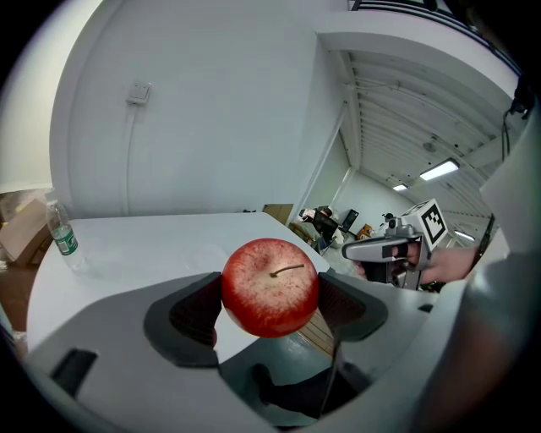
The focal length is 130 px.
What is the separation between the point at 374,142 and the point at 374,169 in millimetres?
2188

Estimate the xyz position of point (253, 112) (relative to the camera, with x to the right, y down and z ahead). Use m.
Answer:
(-0.107, -0.600, 0.622)

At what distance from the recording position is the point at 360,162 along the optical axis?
13.670ft

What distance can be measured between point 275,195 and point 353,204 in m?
4.794

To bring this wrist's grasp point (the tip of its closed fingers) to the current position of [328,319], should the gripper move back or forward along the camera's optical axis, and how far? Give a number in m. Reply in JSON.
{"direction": "back", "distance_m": 0.044}

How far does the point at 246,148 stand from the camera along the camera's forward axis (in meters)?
0.737

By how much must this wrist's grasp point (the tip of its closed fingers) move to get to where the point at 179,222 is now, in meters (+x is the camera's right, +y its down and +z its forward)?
(-0.413, -0.017, 0.380)

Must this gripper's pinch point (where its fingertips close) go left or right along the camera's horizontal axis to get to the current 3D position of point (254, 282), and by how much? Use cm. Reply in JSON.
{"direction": "left", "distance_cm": 1.8}

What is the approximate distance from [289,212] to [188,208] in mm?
1287

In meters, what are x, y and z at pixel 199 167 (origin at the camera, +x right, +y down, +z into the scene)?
(-0.374, -0.242, 0.586)

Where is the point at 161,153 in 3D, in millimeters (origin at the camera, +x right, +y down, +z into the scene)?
(-474, -263, 414)

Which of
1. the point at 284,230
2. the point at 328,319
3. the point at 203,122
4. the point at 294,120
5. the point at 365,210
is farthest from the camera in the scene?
the point at 365,210

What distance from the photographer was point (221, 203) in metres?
0.821

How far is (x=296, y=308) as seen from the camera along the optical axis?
2.57 inches

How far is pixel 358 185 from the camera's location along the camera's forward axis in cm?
455.1

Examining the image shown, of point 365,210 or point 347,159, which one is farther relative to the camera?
point 365,210

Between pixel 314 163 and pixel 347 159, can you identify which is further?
pixel 347 159

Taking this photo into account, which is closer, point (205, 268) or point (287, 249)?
point (287, 249)

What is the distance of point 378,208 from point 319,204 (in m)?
2.930

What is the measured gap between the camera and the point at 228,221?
0.658 m

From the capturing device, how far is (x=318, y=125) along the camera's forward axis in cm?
117.5

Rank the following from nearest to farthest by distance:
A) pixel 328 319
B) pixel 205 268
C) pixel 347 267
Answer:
pixel 328 319
pixel 205 268
pixel 347 267

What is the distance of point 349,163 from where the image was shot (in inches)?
162.00

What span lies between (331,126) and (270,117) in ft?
3.973

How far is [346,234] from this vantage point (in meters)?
4.662

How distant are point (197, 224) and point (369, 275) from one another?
2.060ft

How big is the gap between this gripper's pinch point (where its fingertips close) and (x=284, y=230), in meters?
0.697
